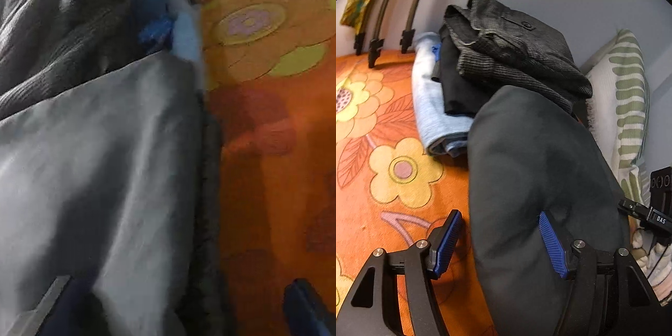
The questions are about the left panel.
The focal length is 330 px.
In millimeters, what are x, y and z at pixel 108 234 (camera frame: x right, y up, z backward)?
(-23, -26, -125)

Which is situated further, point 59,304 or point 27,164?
point 27,164

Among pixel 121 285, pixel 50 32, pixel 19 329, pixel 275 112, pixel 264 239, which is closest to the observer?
pixel 19 329

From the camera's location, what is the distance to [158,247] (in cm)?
10.7

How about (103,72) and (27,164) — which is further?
(103,72)

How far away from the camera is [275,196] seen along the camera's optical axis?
13.6 centimetres

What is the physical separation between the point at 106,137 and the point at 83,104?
0.04m

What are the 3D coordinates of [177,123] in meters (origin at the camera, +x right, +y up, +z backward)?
(0.004, 0.018, -0.133)

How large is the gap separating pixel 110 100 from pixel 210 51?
0.371 ft

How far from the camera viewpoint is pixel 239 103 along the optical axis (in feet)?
0.60

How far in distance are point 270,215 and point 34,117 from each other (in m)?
0.14

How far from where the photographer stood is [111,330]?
3.98 inches

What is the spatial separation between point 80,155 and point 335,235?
11.3 centimetres

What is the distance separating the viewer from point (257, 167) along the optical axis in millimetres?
152

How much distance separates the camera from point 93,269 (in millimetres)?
121

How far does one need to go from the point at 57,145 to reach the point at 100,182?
0.04m

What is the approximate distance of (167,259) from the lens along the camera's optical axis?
4.08 inches

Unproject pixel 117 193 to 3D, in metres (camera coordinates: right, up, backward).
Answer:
(-0.020, -0.010, -0.131)

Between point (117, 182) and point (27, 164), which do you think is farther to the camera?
point (27, 164)

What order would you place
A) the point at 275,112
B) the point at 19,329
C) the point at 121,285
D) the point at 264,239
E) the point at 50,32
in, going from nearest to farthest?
the point at 19,329 < the point at 121,285 < the point at 264,239 < the point at 275,112 < the point at 50,32

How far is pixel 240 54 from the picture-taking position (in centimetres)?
21.2

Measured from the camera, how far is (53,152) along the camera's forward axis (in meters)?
0.16

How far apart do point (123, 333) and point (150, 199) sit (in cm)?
4.8
